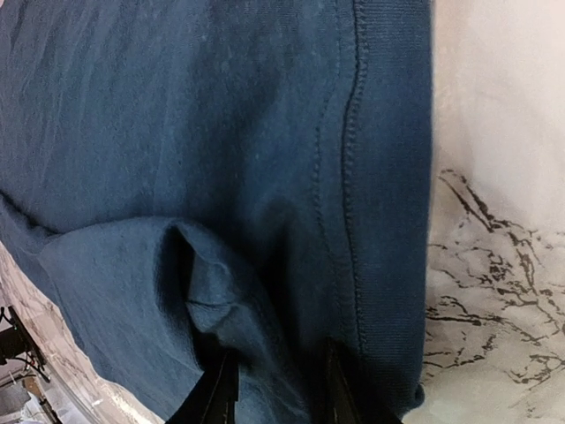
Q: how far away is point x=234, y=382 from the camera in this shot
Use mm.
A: Estimated at 83 mm.
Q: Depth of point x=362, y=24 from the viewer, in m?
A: Looks like 0.065 m.
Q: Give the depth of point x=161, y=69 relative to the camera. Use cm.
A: The camera is 10.1 cm from point x=161, y=69.
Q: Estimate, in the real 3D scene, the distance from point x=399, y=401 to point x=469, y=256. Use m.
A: They're about 0.054 m apart.
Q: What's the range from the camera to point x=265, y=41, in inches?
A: The camera is 3.0 in from point x=265, y=41.
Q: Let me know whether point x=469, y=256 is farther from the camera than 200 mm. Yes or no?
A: No.
